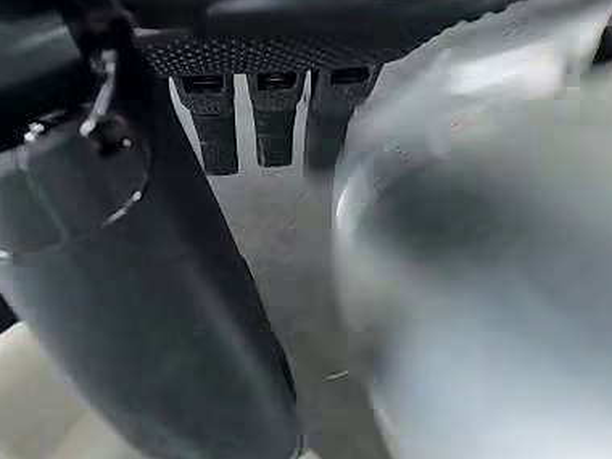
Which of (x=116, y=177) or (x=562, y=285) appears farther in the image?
(x=562, y=285)

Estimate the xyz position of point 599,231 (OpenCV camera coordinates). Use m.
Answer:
(0.062, 0.000, 0.114)

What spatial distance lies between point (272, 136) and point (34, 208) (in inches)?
3.63

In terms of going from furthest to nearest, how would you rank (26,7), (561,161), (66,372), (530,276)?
(561,161)
(530,276)
(66,372)
(26,7)

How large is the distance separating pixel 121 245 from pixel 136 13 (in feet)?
0.101

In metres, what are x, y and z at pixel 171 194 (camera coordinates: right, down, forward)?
(-0.020, -0.005, 0.071)

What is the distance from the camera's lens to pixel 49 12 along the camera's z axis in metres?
0.054

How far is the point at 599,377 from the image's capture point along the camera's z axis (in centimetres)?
11.0

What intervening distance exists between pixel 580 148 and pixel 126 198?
0.464ft

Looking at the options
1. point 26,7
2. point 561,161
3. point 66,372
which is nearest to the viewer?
point 26,7

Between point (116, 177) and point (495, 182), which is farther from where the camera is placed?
point (495, 182)

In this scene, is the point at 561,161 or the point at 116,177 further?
the point at 561,161

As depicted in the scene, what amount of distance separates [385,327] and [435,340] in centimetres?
1.7

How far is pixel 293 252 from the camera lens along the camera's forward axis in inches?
25.22

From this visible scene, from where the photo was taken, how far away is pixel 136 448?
90mm

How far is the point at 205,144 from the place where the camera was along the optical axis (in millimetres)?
141

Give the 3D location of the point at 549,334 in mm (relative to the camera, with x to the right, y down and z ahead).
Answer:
(51, 22, 111)

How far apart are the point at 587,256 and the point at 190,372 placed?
8.5cm

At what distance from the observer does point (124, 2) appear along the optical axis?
0.181ft

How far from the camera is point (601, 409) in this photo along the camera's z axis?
106mm

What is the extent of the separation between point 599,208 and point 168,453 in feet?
0.356

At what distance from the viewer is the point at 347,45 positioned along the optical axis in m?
0.072

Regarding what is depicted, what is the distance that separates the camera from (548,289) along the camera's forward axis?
0.348 feet
